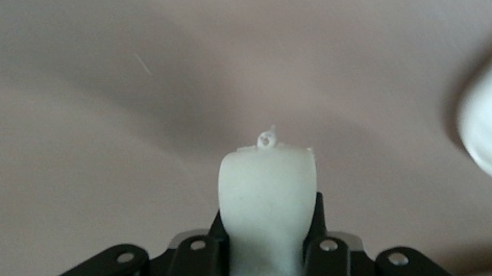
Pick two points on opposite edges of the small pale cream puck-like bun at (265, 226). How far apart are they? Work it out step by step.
Physical span ≈ 2.7 cm
Edges: (224, 226), (309, 226)
Span in the image = 309 - 224 = 85 px
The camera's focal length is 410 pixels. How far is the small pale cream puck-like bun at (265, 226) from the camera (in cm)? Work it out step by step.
Distance from the camera = focal length · physical span / span in the image = 410 · 2.7 / 85 = 13.0 cm
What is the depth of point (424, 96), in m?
0.224
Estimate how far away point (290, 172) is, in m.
0.129
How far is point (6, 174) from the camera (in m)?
0.226
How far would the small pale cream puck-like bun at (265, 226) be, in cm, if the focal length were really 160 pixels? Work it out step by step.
Distance from the camera = focal length · physical span / span in the image = 160 · 2.7 / 85 = 5.1 cm
